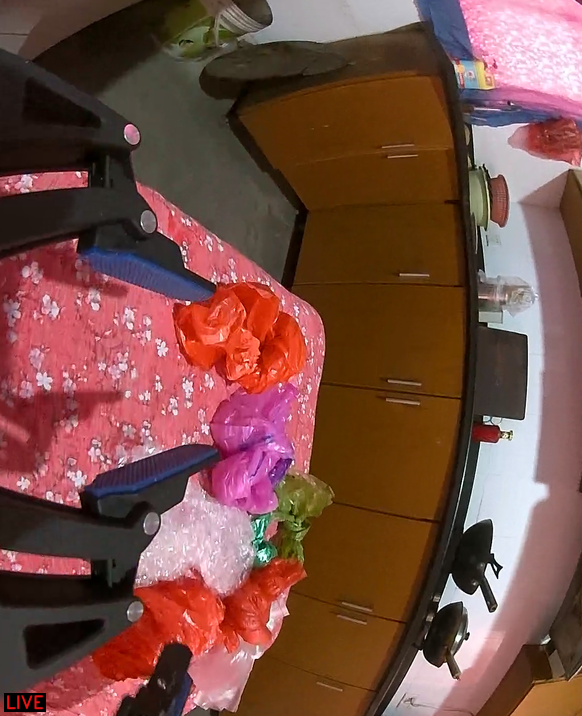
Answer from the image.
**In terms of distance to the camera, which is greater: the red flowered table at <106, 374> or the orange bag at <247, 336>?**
orange bag

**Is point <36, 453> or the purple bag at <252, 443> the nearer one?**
point <36, 453>

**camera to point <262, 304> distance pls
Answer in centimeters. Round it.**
23

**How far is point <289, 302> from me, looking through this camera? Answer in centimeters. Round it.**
36

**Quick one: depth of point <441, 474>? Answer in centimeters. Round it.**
81

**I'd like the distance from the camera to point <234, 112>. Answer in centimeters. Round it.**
87

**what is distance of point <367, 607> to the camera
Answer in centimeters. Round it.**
77

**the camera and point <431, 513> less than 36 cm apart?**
No.

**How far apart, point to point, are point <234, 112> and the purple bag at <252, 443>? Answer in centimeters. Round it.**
117

